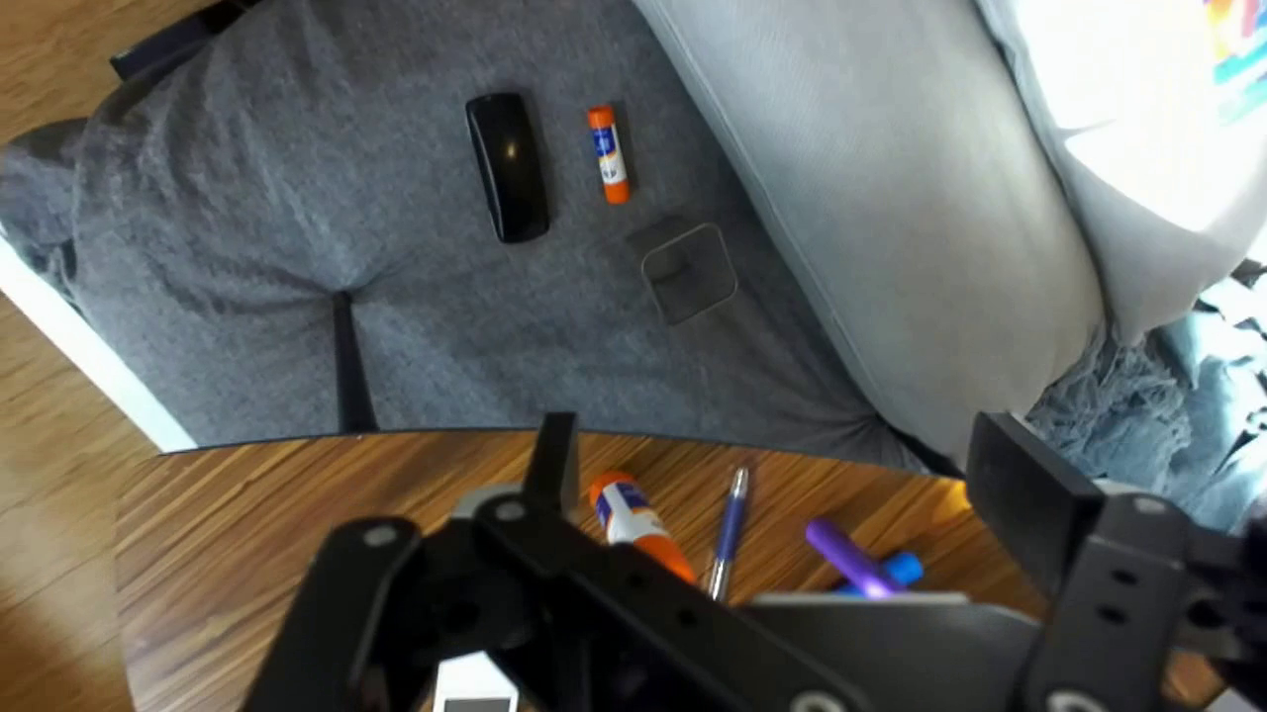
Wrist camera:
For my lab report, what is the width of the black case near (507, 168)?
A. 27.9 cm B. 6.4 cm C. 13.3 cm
B. 6.4 cm
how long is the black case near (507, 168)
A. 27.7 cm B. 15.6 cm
B. 15.6 cm
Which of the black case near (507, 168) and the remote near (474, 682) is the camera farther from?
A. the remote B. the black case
B. the black case
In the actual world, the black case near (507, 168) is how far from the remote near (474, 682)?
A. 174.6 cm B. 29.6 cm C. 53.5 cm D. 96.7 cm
C. 53.5 cm
